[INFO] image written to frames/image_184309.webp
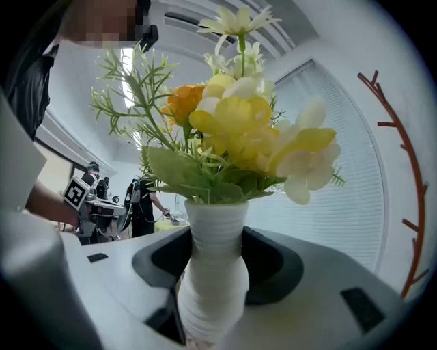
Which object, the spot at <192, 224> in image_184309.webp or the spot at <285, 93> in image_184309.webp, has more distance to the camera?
spot at <285, 93> in image_184309.webp

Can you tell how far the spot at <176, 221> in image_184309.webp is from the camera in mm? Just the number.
1517

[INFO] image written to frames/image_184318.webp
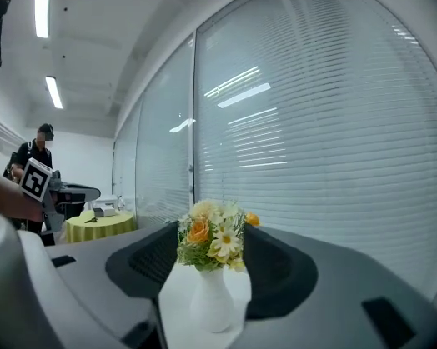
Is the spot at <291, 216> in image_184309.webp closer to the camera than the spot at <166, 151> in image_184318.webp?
yes

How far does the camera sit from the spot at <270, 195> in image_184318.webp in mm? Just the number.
378

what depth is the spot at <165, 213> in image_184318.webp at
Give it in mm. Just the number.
782

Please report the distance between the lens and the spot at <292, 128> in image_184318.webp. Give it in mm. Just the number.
325

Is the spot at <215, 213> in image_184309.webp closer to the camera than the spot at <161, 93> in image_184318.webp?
yes

